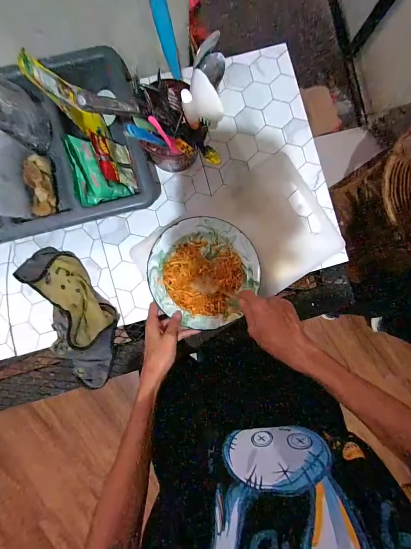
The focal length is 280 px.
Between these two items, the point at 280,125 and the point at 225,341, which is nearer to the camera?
the point at 225,341

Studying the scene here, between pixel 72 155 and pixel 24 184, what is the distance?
124 millimetres

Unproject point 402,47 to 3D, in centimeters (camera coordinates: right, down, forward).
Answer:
(79.9, -91.8, 114.4)

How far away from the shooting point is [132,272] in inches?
23.55

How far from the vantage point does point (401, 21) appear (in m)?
1.118

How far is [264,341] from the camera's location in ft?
1.357

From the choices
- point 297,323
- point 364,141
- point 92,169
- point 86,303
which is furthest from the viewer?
point 364,141

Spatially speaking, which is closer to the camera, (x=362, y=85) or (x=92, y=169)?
(x=92, y=169)

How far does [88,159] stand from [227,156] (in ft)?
0.924

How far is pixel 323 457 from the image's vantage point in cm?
29.2

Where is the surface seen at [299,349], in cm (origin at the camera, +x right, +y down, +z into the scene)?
(12.9, 10.2, 38.6)

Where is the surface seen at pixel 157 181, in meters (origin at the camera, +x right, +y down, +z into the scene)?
(-0.103, -0.198, 0.602)

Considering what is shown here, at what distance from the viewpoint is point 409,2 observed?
1.076 metres

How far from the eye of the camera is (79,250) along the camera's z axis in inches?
23.29

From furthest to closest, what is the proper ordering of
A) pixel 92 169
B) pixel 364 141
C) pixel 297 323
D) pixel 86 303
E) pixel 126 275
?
1. pixel 364 141
2. pixel 126 275
3. pixel 86 303
4. pixel 92 169
5. pixel 297 323

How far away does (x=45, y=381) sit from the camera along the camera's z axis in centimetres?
58.3

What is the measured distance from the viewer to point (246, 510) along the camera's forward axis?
0.247 metres

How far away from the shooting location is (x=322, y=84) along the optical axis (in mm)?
1418

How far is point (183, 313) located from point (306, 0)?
1609 mm

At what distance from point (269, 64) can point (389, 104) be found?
3.266 feet

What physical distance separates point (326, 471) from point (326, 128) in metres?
1.621

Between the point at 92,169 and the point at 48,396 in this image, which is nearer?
the point at 92,169

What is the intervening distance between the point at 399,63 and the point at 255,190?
1.145 meters
